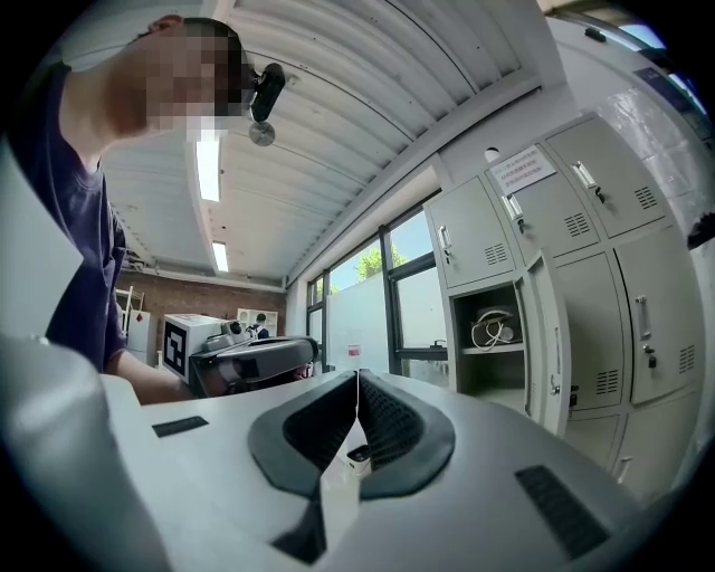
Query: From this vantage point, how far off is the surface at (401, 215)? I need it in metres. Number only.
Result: 1.892
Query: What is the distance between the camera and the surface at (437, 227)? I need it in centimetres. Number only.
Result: 68.3
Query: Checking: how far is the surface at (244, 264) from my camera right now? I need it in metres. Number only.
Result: 3.518
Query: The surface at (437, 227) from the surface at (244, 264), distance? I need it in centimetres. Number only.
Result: 417.2
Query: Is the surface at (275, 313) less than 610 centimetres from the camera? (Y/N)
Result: Y.
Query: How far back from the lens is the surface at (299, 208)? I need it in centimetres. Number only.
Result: 211.1
